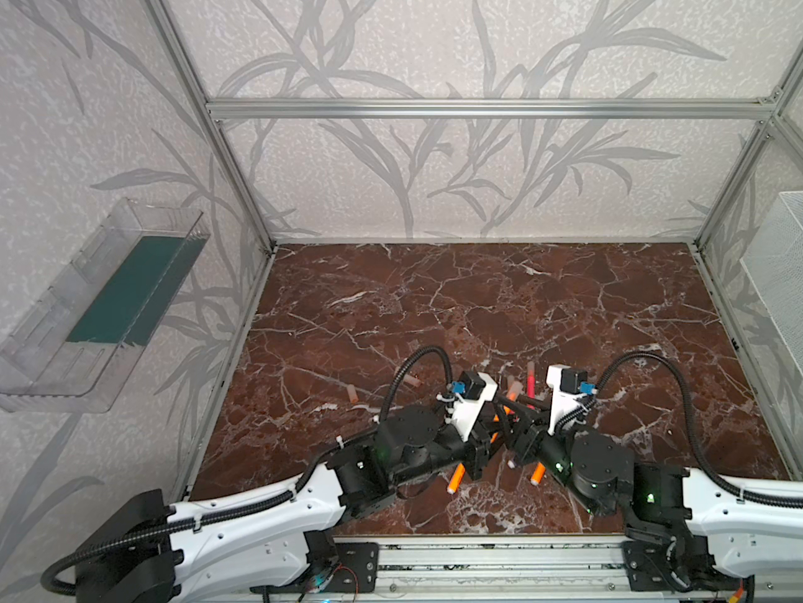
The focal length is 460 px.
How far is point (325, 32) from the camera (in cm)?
86.8
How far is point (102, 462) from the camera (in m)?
0.723
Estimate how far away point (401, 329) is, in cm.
105.9
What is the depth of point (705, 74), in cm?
94.1
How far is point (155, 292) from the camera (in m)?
0.655
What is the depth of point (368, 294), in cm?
112.9
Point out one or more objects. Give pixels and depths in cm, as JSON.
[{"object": "horizontal aluminium crossbar", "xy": [212, 107], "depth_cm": 95.4}, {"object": "aluminium frame post", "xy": [159, 4], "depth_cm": 80.0}]
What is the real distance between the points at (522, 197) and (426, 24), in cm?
47.3
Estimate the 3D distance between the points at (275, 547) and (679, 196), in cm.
114.0
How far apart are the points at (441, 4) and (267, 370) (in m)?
0.817
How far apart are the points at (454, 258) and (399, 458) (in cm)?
69.4
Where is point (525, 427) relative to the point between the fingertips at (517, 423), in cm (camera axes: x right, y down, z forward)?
0.2, -2.0, -8.3
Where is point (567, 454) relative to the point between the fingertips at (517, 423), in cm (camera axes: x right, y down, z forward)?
5.4, 0.7, -10.8
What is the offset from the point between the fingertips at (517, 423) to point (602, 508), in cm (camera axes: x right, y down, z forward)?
8.8, 5.9, -14.8
